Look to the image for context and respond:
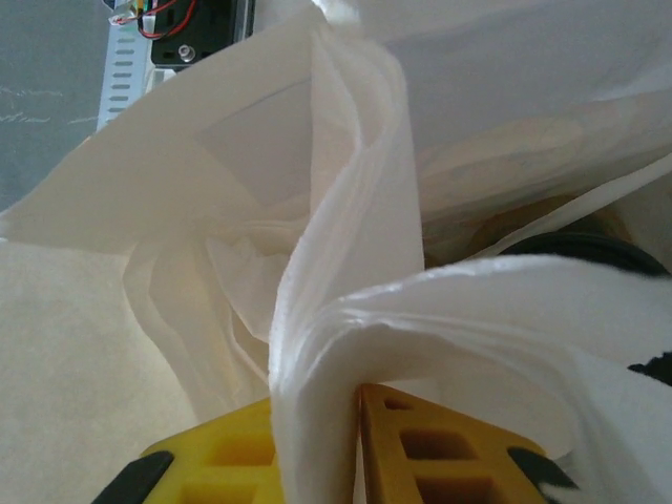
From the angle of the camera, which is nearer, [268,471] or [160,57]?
[268,471]

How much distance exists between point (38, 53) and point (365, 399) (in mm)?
465

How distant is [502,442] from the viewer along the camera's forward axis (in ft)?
0.21

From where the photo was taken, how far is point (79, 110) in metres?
0.37

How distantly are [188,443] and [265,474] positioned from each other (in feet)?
0.05

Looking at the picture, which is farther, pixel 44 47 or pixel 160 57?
pixel 44 47

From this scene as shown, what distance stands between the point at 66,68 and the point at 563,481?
0.47 meters

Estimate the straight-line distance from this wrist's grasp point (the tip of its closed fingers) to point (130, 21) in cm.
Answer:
41.4

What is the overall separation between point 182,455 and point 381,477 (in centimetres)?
3.0

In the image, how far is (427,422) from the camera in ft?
0.23

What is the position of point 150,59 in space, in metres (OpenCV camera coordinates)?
(-0.162, -0.174, 0.367)

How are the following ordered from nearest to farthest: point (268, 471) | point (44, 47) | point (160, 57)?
point (268, 471) → point (160, 57) → point (44, 47)

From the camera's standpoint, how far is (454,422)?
7.1cm

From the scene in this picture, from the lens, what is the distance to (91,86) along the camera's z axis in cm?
37.2

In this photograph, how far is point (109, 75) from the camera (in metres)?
0.37

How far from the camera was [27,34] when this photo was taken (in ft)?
1.27

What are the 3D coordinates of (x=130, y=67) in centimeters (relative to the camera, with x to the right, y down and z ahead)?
(-18.1, -16.8, 36.9)

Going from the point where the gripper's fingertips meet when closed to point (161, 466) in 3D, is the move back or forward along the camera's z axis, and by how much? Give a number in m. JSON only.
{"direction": "back", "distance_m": 0.033}

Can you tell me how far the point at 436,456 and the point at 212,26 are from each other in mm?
381

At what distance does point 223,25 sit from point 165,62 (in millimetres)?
59

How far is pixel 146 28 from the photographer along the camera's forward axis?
0.36 metres

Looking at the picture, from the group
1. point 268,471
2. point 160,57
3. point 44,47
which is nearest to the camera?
point 268,471

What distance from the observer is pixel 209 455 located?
6.5 cm

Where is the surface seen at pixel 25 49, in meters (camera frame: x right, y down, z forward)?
(-0.287, -0.191, 0.384)

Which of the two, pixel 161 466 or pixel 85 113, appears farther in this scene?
pixel 85 113

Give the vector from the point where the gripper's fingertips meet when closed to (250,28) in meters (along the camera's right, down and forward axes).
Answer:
(-0.072, -0.231, 0.265)
